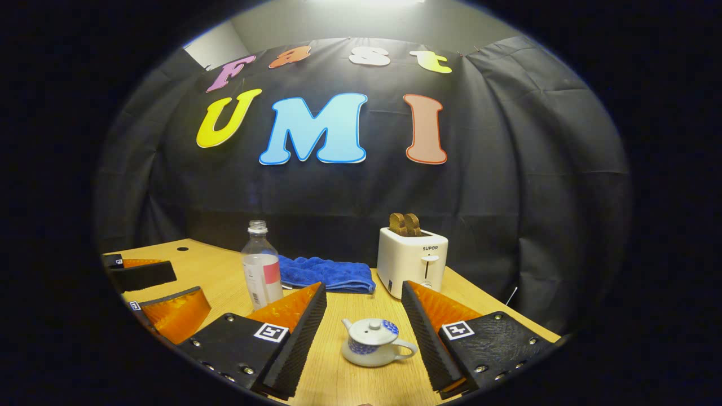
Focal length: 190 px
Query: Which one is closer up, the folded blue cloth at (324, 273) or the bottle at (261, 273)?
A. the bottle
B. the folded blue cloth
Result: A
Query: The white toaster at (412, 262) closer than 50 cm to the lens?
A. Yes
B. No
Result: A
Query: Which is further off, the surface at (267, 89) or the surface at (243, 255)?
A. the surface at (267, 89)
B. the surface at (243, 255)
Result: A
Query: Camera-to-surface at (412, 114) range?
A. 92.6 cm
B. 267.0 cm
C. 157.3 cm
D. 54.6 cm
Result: D
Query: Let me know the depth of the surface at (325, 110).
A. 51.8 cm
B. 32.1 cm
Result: A
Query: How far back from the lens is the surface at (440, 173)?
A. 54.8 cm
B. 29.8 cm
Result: A
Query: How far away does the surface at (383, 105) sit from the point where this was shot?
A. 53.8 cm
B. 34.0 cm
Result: A
